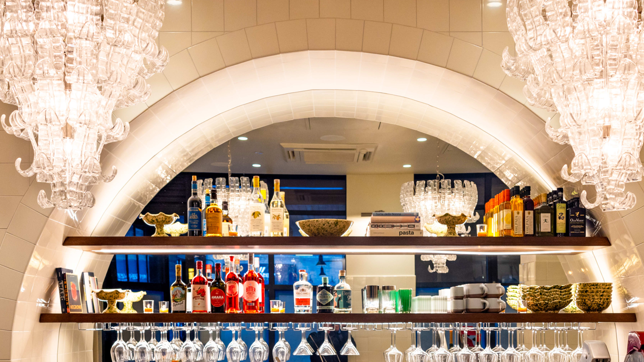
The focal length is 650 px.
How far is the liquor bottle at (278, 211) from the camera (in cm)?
405.5
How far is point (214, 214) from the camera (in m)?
4.07
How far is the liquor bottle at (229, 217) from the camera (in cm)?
418.8
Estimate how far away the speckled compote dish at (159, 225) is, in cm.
408.2
